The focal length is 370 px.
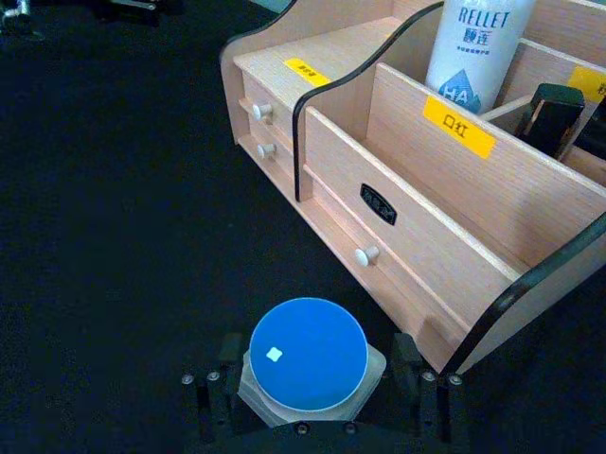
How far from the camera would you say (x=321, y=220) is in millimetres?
285

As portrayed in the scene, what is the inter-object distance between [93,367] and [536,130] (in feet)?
0.921

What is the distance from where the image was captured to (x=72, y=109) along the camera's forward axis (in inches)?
16.16

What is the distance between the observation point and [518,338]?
228 mm

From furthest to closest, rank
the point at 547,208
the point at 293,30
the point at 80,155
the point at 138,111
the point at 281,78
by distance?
the point at 138,111 → the point at 80,155 → the point at 293,30 → the point at 281,78 → the point at 547,208

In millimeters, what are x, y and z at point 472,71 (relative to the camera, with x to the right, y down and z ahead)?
(96, -87, 206)

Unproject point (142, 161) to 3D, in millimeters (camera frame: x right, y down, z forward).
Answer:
(-149, -62, 349)

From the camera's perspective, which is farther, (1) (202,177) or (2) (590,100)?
(1) (202,177)

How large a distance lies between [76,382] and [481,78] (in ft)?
0.952

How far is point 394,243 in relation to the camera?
211 millimetres

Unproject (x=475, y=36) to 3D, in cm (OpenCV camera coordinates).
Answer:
(9.1, -10.0, 19.3)

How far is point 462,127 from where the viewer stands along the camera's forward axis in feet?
0.679

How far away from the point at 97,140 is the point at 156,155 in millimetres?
71

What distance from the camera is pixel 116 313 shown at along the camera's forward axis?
244mm

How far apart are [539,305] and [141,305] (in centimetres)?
24.1

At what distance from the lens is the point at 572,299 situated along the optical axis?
243 mm

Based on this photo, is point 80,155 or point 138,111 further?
point 138,111

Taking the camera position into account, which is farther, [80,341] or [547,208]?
[80,341]

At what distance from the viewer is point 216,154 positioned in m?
0.356

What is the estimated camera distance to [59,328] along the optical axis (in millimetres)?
237

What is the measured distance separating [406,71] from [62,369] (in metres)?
0.297

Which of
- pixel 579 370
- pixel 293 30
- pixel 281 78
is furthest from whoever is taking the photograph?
pixel 293 30

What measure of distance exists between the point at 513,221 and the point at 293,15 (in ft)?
0.785
